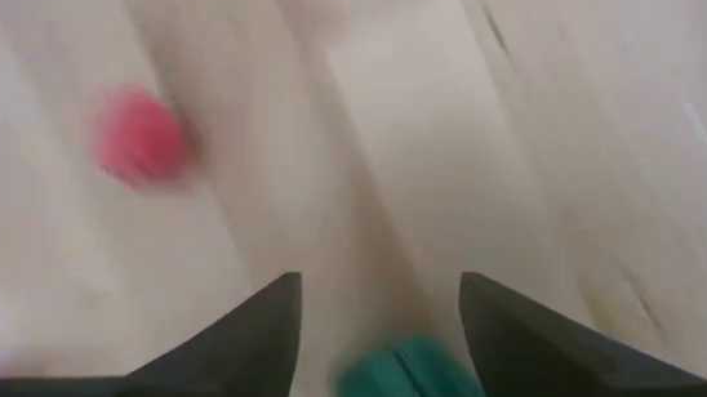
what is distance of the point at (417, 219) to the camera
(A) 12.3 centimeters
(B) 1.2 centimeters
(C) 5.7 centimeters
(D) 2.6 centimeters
A
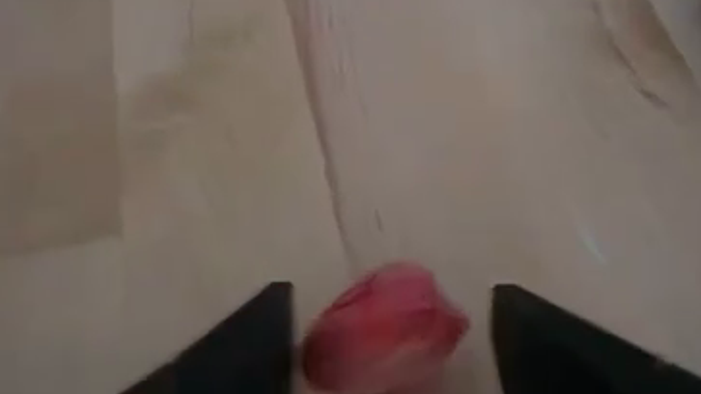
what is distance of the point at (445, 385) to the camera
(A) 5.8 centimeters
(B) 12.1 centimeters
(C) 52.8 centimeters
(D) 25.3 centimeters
B
